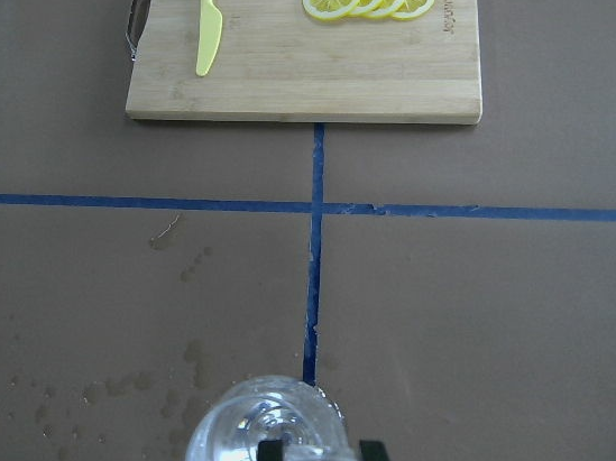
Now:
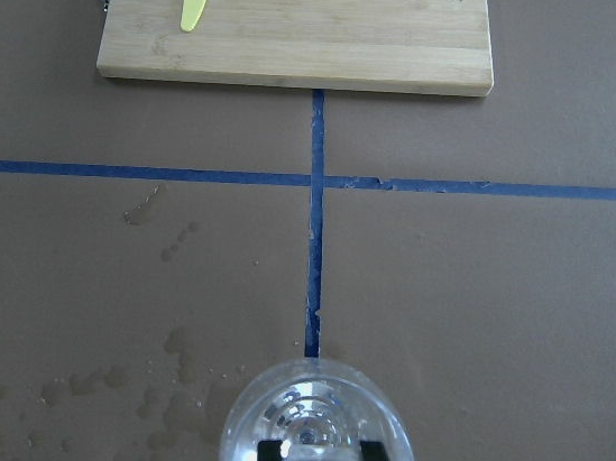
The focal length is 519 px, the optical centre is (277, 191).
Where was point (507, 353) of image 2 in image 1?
[489, 367]
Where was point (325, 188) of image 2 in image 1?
[324, 215]
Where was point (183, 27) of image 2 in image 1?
[198, 72]
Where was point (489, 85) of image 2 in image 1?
[478, 114]
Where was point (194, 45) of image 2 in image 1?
[208, 88]
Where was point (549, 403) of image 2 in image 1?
[528, 414]
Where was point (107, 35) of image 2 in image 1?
[134, 83]
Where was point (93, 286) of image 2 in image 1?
[125, 303]
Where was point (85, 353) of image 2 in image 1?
[118, 361]
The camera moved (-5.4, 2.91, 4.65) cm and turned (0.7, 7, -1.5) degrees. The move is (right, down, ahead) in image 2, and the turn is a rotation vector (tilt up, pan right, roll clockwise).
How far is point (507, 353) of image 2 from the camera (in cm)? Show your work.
In image 1: (489, 367)
Lens distortion: small
Without the rotation = (489, 367) rotated by (-0.7, -7, 1.5) degrees = (414, 371)
Disparity in x = 414 - 507 = -93 px
Pixels from centre = 414 - 277 = 137 px
Depth = (focal length * move right - pixels from centre * move ahead) / disparity = (519 * (-5.4) - 137 * 4.65) / (-93) = (-2802.6 - 637.05) / (-93) = -3439.65 / (-93) = 37.0 cm
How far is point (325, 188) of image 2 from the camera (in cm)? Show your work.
In image 1: (324, 215)
Lens distortion: small
Without the rotation = (324, 215) rotated by (-0.7, -7, 1.5) degrees = (260, 222)
Disparity in x = 260 - 325 = -65 px
Pixels from centre = 260 - 277 = -17 px
Depth = (focal length * move right - pixels from centre * move ahead) / disparity = (519 * (-5.4) - (-17) * 4.65) / (-65) = (-2802.6 - (-79.05)) / (-65) = -2723.55 / (-65) = 41.9 cm
